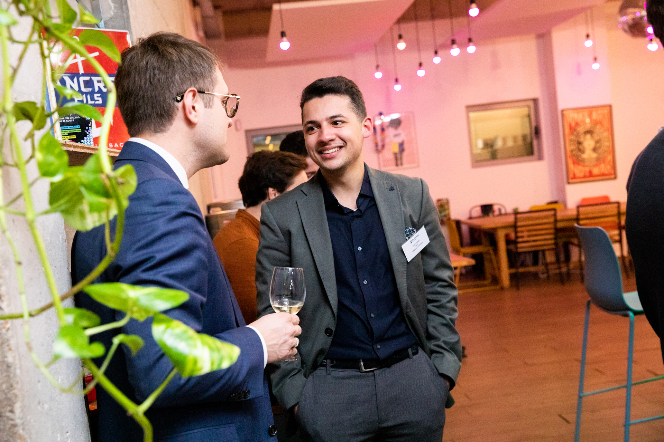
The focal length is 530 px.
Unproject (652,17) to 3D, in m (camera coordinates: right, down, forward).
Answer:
(0.87, -0.55, 1.43)

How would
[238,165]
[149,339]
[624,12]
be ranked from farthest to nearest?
[238,165] → [624,12] → [149,339]

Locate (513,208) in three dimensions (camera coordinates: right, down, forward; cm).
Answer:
(309, -21, 897)

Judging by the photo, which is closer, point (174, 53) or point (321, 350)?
point (174, 53)

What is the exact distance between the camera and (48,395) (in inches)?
33.9

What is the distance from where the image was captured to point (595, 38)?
28.2 feet

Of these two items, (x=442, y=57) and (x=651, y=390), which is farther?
(x=442, y=57)

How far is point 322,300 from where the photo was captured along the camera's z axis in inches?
70.5

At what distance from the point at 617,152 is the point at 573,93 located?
129 cm

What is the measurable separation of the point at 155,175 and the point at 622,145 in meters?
9.55

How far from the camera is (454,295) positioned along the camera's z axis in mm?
1977

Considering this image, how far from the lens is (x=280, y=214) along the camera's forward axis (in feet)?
6.24

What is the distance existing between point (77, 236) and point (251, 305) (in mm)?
1371

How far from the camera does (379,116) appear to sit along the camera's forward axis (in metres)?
8.73

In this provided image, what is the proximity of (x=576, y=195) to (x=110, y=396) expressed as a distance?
883 centimetres

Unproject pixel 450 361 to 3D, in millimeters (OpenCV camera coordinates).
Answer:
(413, 490, 1839)

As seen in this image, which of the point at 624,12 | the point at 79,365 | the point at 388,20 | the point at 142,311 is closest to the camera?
the point at 142,311

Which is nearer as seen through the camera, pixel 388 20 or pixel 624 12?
pixel 624 12

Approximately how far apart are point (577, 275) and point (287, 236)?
23.1 ft

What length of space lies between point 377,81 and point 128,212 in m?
8.25

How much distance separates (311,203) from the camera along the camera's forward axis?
1.90 m

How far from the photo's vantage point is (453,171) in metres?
8.91

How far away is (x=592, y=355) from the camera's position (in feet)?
14.3
